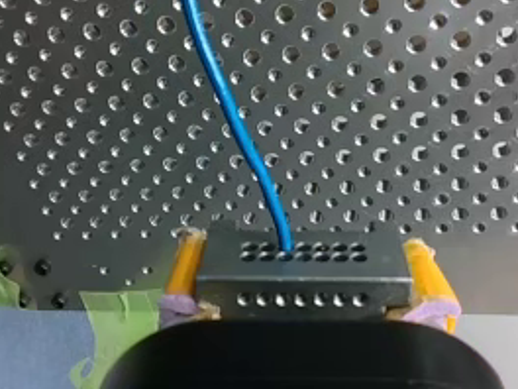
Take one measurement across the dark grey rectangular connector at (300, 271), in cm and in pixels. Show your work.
Real span ≈ 3.9 cm
Edge pixels: (201, 269), (409, 275)
Span in the image = √((409 - 201)² + (275 - 269)²) = 208 px
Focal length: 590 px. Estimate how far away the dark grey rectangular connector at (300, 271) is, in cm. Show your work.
Distance from the camera = focal length · real span / span in the image = 590 · 3.9 / 208 = 11.1 cm
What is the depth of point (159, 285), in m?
0.395
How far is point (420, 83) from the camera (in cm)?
29.2
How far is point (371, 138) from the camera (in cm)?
31.0
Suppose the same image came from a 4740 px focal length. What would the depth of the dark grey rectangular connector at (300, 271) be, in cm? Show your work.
Distance from the camera = focal length · real span / span in the image = 4740 · 3.9 / 208 = 88.9 cm
